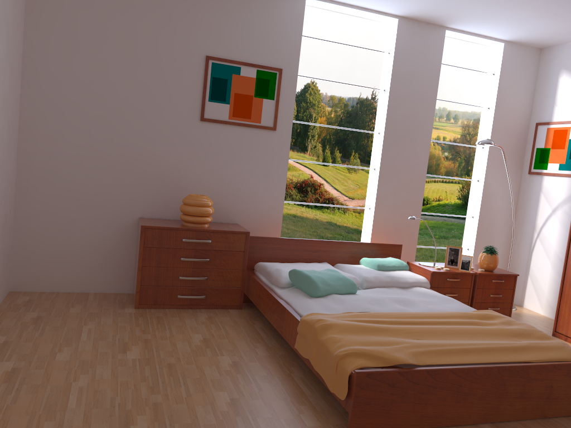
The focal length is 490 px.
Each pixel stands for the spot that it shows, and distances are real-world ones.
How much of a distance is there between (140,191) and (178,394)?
195 cm

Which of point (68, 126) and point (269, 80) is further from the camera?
point (269, 80)

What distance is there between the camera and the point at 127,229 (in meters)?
3.92

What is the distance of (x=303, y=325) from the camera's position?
2.76m

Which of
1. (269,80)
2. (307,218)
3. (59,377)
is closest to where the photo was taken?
(59,377)

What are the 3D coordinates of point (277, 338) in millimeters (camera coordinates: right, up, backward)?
(-51, -838, -3324)

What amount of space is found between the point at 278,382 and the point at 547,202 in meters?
3.49

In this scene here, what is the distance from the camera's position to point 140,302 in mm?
3627

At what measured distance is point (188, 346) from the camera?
302cm

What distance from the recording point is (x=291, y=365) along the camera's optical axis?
9.49 feet

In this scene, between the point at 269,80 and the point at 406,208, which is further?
the point at 406,208

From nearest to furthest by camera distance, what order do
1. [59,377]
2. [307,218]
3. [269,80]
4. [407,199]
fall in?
[59,377], [269,80], [407,199], [307,218]

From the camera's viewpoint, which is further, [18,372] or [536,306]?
[536,306]

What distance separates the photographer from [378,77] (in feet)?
21.7

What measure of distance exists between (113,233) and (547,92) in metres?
4.28

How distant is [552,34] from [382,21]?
1.53 metres

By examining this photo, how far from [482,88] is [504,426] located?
527 cm

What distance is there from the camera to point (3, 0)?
2898mm

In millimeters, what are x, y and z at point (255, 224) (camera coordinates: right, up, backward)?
(-262, -94, -4257)

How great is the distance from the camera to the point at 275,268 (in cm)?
368

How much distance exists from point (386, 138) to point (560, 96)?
1.76 m

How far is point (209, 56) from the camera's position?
3.95m

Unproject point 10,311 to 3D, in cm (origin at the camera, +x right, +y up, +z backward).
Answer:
(-183, -65, -329)
